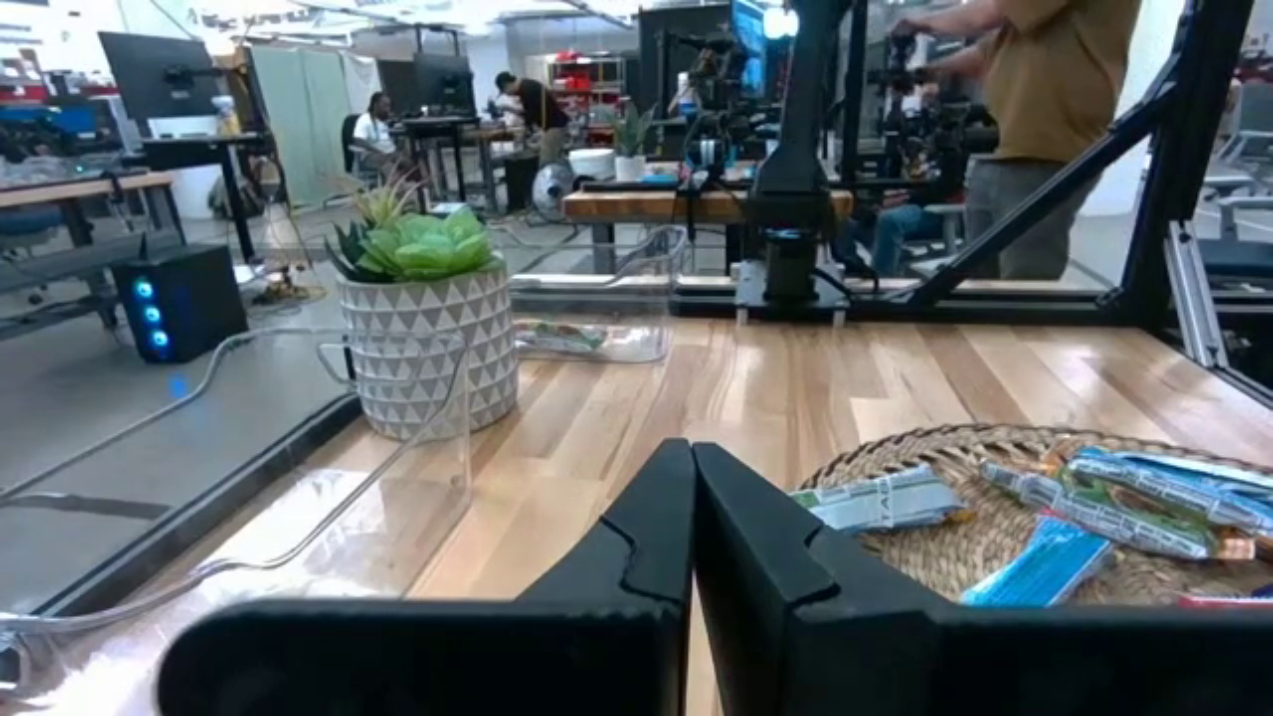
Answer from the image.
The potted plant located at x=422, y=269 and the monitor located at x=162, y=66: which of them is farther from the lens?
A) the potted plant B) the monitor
B
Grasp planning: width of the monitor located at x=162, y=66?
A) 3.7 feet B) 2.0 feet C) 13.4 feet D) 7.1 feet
B
